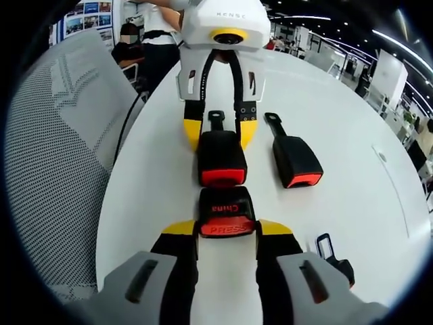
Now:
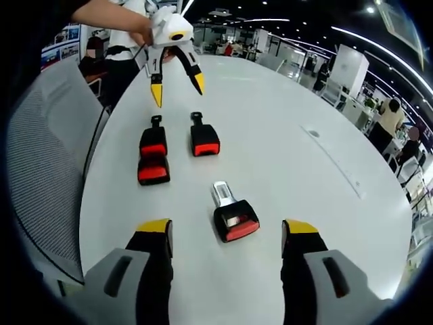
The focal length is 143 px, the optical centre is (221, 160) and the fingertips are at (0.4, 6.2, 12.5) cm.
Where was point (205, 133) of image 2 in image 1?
[301, 155]
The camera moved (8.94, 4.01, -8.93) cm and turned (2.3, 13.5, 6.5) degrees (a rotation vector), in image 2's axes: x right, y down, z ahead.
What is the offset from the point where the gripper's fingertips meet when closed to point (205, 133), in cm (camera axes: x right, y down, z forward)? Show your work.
Match in image 1: (301, 155)
Lens distortion: too large to triangulate
Depth ≈ 26.4 cm
Right of the camera = (x - centre x) * depth / focal length = (205 - 221) * 26.4 / 143 = -3.0 cm
Down from the camera = (y - centre y) * depth / focal length = (133 - 160) * 26.4 / 143 = -5.0 cm
Offset = (right, down, depth) - fingertips = (-3.0, -5.0, 26.4) - (0.4, 6.2, 12.5) = (-3.4, -11.2, 13.9) cm
Would the fingertips close on that exact spot? no
